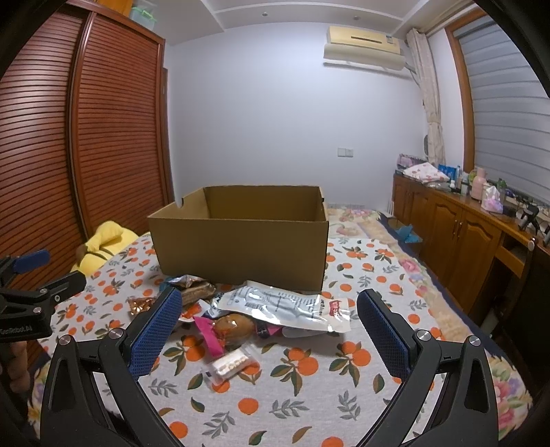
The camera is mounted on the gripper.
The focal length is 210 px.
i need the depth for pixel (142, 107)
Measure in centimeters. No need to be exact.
around 95 cm
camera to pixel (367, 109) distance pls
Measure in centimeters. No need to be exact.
around 178 cm
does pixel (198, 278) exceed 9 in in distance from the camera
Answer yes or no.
yes
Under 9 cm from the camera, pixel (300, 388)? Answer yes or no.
no
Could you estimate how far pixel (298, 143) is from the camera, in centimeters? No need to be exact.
around 203 cm
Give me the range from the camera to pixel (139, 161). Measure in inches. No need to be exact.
around 40 in
